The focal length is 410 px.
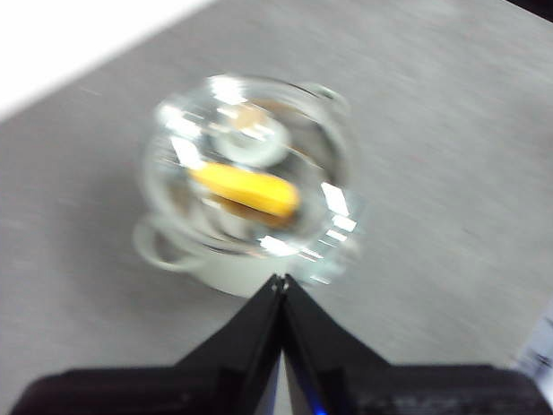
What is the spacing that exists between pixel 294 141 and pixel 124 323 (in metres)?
0.317

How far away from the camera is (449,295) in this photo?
0.512m

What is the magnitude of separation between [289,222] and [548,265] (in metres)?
0.341

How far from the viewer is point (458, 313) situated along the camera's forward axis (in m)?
0.501

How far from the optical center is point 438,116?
2.183ft

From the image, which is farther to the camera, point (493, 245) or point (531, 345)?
point (493, 245)

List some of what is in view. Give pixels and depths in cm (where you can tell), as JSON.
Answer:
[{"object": "lid", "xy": [247, 169]}, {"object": "yellow corn", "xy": [246, 188], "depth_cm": 51.0}, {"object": "pot", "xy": [230, 272], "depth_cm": 43.9}]

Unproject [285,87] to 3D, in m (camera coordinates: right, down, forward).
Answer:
(0.011, -0.152, 0.515)

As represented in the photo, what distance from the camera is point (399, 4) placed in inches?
32.25

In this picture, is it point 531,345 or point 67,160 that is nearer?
point 531,345

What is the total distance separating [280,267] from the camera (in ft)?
1.388

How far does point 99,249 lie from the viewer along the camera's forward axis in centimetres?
55.7

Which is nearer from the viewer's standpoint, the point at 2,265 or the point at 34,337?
the point at 34,337

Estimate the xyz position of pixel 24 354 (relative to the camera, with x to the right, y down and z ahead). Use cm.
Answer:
(-29.7, 17.4, 48.6)

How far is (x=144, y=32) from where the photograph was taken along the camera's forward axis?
780 millimetres

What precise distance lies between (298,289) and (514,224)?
0.546m

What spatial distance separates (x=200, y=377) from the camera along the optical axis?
0.182 ft

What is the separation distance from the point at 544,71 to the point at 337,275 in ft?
1.784
